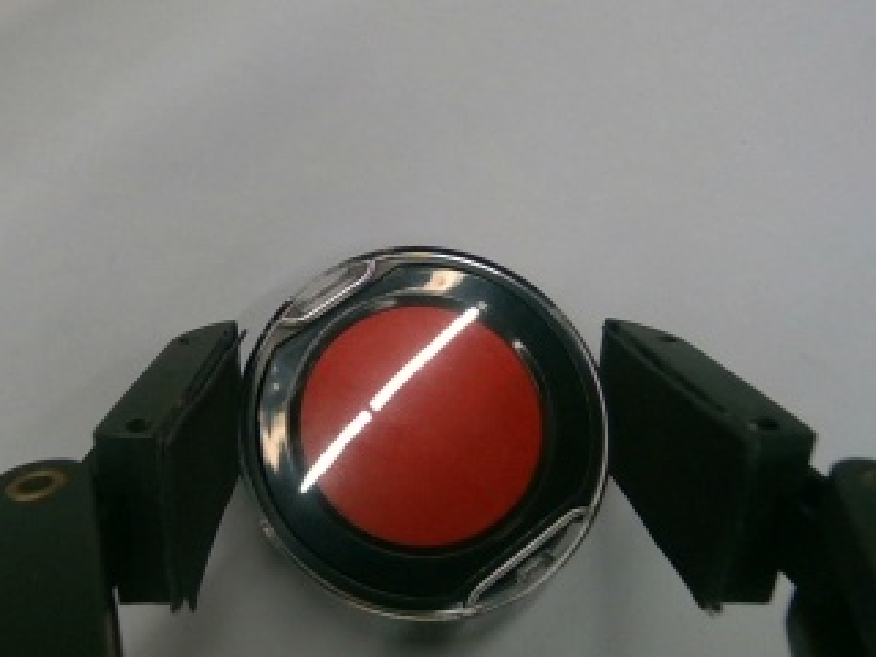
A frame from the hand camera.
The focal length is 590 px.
Query: How much jaw opening does the round red disc at 422,422 require?
(A) 0.033m
(B) 0.070m
(C) 0.150m
(D) 0.015m
Result: A
